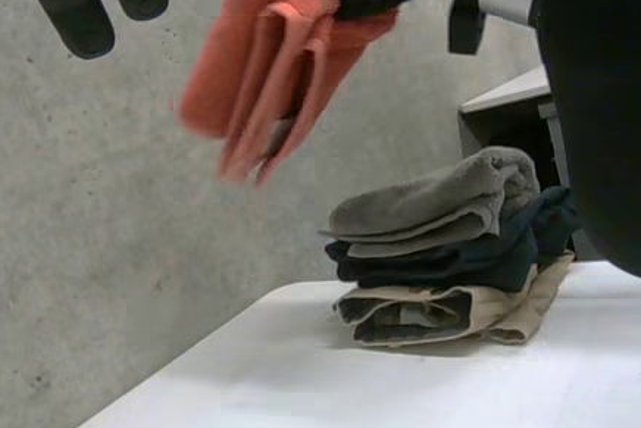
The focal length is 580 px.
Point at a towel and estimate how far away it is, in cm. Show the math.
Position in the image: (391, 316)
Edge pixels: (354, 330), (554, 296)
Apparent size = √((554 − 354)² + (330 − 296)²) = 203 px
Actual size ≈ 22.4 cm
Distance from the camera = focal length × actual size / apparent size = 580 × 22.4 / 203 = 64.0 cm
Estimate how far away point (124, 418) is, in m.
0.68
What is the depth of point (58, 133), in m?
0.73
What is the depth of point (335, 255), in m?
0.70
